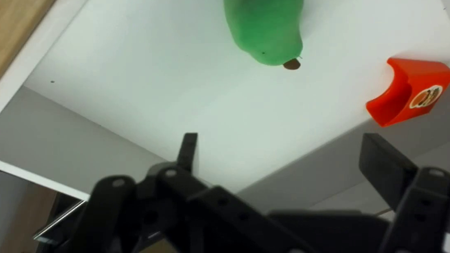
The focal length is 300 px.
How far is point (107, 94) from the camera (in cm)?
33.6
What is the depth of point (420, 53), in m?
0.318
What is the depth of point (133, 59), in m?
0.306
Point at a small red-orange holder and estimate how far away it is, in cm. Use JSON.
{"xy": [419, 89], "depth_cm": 31.5}
